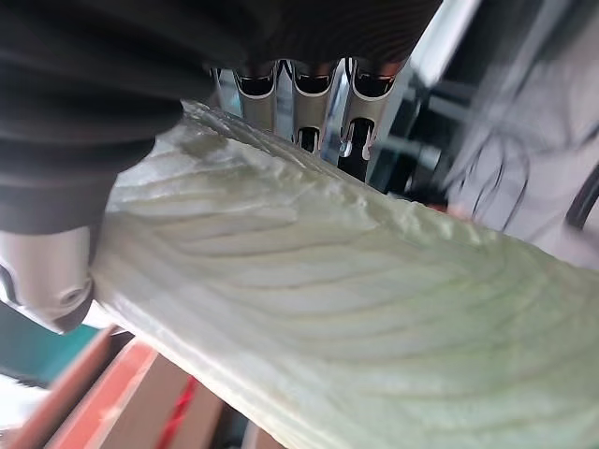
the spot at (367, 123) vs the spot at (361, 400) farther - The spot at (367, 123).
camera depth of the spot at (519, 261) - 0.107 m.
the spot at (371, 128) camera range - 0.126 m.
3D dist the spot at (371, 128) to the spot at (563, 354) - 0.101 m.
camera depth of the spot at (557, 363) - 0.086 m.
the spot at (563, 354) distance from viewpoint - 0.088 m.
